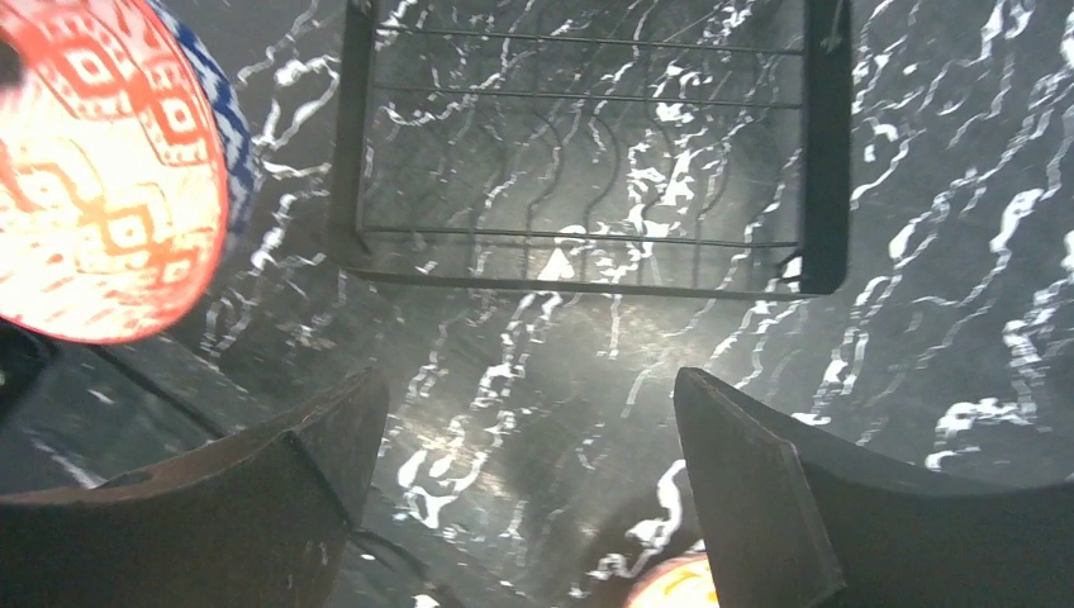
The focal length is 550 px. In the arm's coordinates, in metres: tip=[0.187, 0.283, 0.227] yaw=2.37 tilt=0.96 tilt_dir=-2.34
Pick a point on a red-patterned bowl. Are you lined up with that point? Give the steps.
Red-patterned bowl: pixel (113, 171)
Spot straight below the gripper: (521, 366)
Offset right in the picture ≈ -0.148 m
Offset up in the picture ≈ 0.073 m
Picture right, in the arm's axes = (cos(yaw), sin(yaw)) = (cos(2.37), sin(2.37)) = (-0.717, 0.697)
Picture up, in the arm's axes = (-sin(yaw), cos(yaw)) = (-0.697, -0.717)
Move = offset right * picture right + offset up * picture up = -0.148 * (-0.717, 0.697) + 0.073 * (-0.697, -0.717) = (0.055, -0.155) m
Goal = tip + move = (0.187, 0.283) + (0.055, -0.155) = (0.242, 0.128) m
Distance to move = sqrt(0.055^2 + (-0.155)^2) = 0.164 m
Lined up (within 0.02 m)? 0.164 >= 0.02, so no
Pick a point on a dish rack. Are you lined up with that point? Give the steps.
Dish rack: pixel (594, 146)
Spot straight below the gripper: (521, 366)
Offset right in the picture ≈ 0.049 m
Offset up in the picture ≈ 0.146 m
Picture right, in the arm's axes = (cos(yaw), sin(yaw)) = (cos(2.37), sin(2.37)) = (-0.717, 0.697)
Picture up, in the arm's axes = (-sin(yaw), cos(yaw)) = (-0.697, -0.717)
Move = offset right * picture right + offset up * picture up = 0.049 * (-0.717, 0.697) + 0.146 * (-0.697, -0.717) = (-0.137, -0.071) m
Goal = tip + move = (0.187, 0.283) + (-0.137, -0.071) = (0.050, 0.212) m
Distance to move = sqrt((-0.137)^2 + (-0.071)^2) = 0.154 m
Lined up (within 0.02 m)? 0.154 >= 0.02, so no
